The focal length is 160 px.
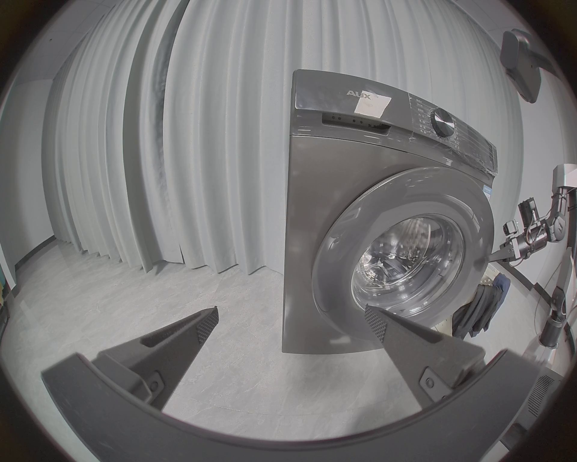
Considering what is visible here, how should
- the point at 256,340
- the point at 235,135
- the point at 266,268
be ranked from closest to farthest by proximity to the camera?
the point at 256,340
the point at 235,135
the point at 266,268

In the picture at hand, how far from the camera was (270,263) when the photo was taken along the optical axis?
3.096 feet

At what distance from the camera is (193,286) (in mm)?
822

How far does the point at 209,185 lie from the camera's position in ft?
2.422

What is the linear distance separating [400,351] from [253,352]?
2.164ft

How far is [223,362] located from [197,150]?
94.4 centimetres

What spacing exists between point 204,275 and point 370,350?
0.995m

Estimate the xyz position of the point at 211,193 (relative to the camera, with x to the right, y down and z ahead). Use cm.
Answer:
(-40.3, -19.7, 75.8)

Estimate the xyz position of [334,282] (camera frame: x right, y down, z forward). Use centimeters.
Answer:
(9.7, 10.8, 31.3)

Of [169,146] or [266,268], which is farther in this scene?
[266,268]

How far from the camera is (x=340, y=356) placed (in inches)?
20.10

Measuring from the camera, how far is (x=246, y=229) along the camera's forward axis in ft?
2.734

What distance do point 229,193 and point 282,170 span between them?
1.023ft

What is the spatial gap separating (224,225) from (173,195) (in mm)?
344

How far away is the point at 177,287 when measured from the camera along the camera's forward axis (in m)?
0.793

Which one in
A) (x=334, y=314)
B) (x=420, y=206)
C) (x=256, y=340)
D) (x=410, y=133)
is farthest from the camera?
(x=256, y=340)

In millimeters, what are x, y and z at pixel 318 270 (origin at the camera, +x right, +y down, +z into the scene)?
(58, 77, 297)

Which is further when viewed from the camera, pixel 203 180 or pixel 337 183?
pixel 203 180

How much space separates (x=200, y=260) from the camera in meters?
0.964

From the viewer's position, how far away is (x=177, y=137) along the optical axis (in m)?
0.637

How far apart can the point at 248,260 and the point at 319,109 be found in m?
0.844

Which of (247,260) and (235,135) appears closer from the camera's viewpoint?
(235,135)

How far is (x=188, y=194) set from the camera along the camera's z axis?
2.594 feet
